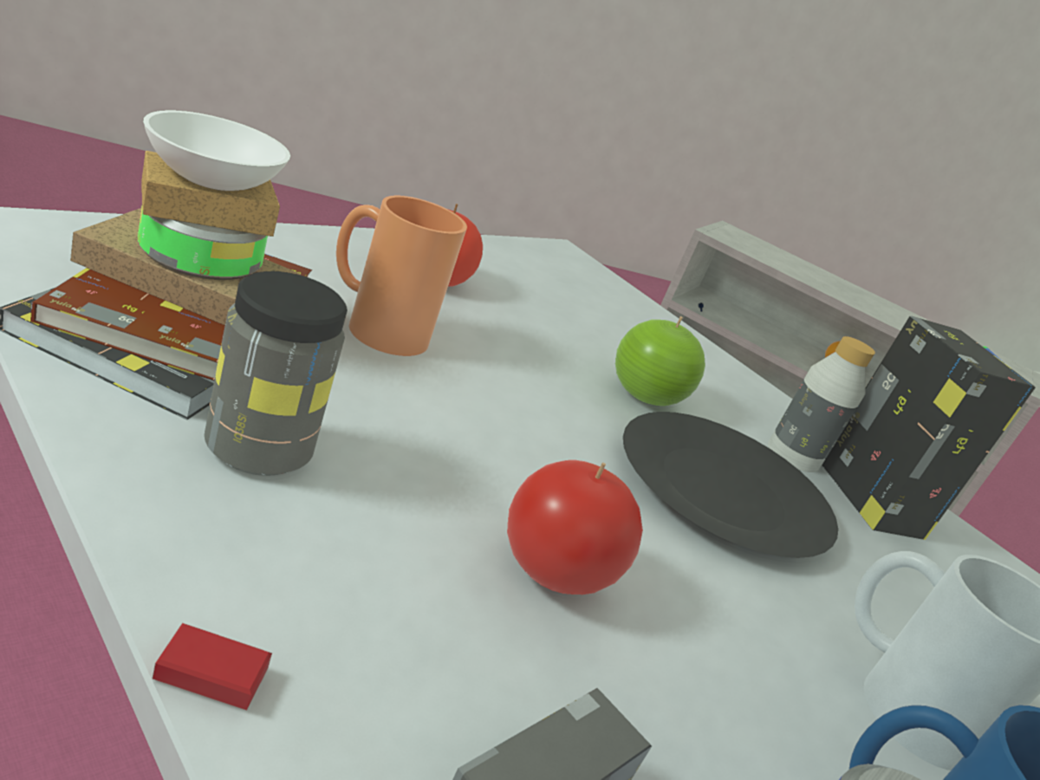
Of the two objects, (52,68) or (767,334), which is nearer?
(767,334)

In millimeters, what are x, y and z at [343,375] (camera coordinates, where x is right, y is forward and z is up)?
(-134, 642, 11)

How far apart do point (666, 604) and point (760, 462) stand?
24.0cm

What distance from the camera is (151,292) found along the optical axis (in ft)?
1.912

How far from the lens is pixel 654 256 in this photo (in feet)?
12.927

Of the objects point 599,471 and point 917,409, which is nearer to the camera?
point 599,471

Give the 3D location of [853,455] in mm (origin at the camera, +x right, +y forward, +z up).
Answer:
(299, 755, -59)

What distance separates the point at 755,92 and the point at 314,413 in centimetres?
355.9

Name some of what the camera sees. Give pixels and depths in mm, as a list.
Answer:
- jar (275,373): 469 mm
- block (212,666): 370 mm

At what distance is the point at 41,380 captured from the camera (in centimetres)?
51.7

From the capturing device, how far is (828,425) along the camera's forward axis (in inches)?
29.38

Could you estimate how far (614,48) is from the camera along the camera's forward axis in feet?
11.094

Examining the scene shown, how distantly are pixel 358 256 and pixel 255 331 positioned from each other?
1.303 ft

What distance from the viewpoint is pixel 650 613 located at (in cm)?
52.3

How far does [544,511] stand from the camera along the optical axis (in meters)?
0.475

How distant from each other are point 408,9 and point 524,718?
10.395 feet

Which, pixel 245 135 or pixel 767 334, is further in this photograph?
pixel 767 334

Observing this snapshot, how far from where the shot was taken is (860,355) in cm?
72.6
